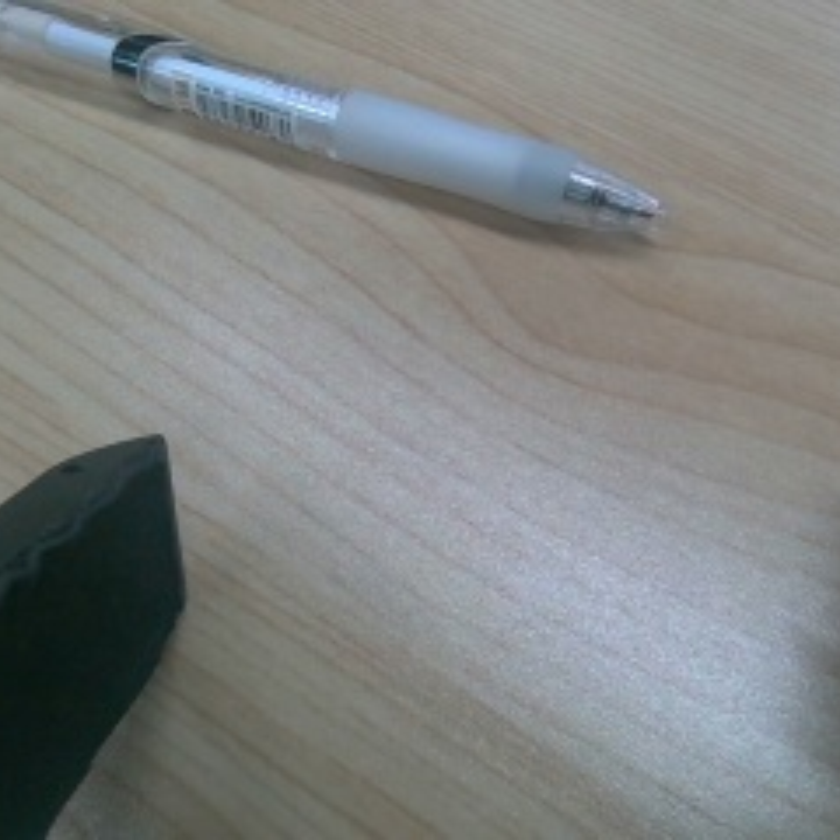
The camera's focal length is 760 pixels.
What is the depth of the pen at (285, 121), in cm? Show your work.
Physical size ≈ 1.0 cm
Opposite edges: (280, 143), (297, 82)
Size in the image = √((297 - 280)² + (143 - 82)²) = 63 px
Distance = focal length · physical size / size in the image = 760 · 1.0 / 63 = 12.1 cm
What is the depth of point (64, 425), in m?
0.109
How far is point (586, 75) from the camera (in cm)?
14.0
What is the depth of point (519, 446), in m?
0.107
